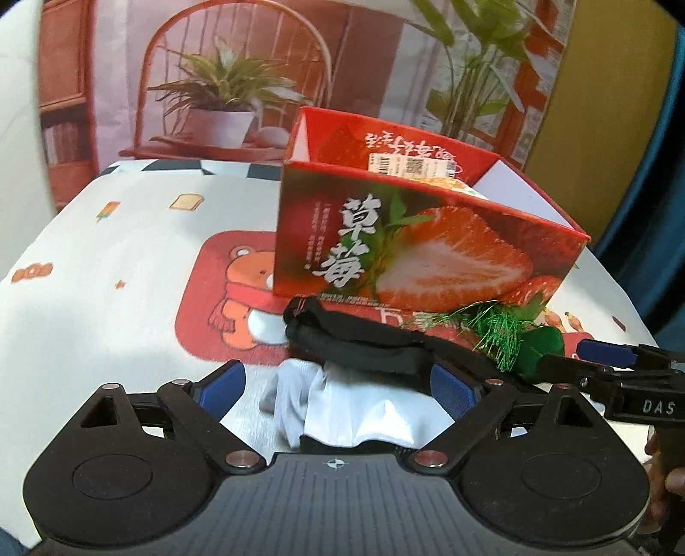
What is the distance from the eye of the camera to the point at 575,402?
69mm

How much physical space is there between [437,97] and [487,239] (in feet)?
1.590

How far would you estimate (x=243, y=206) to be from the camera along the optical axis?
1.279ft

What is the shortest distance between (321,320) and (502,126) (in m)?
0.661

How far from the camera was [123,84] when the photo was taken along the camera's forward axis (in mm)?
459

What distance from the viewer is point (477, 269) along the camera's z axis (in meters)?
0.263

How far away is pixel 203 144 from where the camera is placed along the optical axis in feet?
1.959

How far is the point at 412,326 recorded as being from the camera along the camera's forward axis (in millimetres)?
282

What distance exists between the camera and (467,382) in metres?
0.101

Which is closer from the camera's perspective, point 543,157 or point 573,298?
point 573,298

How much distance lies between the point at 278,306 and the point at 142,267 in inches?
5.78

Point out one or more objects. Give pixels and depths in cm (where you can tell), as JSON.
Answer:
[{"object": "white cloth", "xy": [351, 406]}, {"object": "black cloth", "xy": [364, 342], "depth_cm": 22.1}, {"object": "red strawberry box", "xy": [411, 240], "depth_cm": 24.3}]

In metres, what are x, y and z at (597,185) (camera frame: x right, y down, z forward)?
(0.654, -0.247, 0.564)

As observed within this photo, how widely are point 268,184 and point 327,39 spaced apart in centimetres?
33.1

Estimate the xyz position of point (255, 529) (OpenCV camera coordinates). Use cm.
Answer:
(-1.3, 4.0, 3.9)

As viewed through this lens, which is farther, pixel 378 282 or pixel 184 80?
pixel 184 80

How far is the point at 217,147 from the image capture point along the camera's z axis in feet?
1.989

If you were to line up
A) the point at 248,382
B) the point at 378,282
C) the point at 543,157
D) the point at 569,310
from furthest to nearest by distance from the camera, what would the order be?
the point at 543,157 > the point at 569,310 > the point at 378,282 > the point at 248,382
